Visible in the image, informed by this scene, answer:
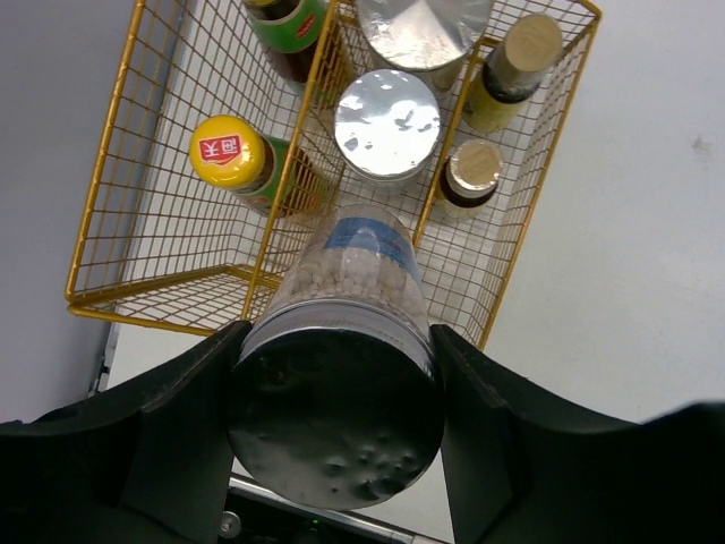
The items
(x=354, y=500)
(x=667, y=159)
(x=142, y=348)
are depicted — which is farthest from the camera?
(x=142, y=348)

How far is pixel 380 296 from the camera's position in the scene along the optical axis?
0.117 metres

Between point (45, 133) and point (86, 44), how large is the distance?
0.080 meters

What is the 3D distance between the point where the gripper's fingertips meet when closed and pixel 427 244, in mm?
283

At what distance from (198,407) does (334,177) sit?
330mm

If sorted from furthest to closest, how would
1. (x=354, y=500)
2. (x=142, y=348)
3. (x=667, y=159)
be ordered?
1. (x=142, y=348)
2. (x=667, y=159)
3. (x=354, y=500)

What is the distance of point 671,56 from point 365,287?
42.8 cm

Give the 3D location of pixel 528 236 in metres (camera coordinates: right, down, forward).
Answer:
(0.158, -0.040, 0.410)

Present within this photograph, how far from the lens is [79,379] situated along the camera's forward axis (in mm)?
491

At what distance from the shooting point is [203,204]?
1.418 feet

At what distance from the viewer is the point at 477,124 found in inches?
13.43

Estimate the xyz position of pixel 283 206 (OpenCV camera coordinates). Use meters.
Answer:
(-0.043, -0.042, 0.259)

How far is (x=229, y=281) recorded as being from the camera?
365 millimetres

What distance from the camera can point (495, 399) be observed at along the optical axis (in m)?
0.082

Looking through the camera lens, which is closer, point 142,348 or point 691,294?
point 691,294

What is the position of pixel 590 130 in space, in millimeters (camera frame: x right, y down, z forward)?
(211, -134, 396)

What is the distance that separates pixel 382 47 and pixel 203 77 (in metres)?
0.268

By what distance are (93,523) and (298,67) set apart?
0.266 m

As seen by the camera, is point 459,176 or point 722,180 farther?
point 722,180

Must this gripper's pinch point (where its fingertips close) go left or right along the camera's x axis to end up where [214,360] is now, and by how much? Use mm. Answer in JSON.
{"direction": "left", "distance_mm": 29}

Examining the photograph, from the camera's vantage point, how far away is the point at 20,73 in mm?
308

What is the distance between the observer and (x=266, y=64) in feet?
1.355

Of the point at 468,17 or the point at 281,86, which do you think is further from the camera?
the point at 281,86

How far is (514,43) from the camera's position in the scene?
0.221m

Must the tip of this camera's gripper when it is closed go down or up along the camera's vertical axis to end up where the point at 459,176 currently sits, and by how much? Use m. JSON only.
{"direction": "up", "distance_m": 0.070}

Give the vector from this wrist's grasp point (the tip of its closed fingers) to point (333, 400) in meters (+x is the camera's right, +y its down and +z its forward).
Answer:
(0.000, 0.011, -0.048)

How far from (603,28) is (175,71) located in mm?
398
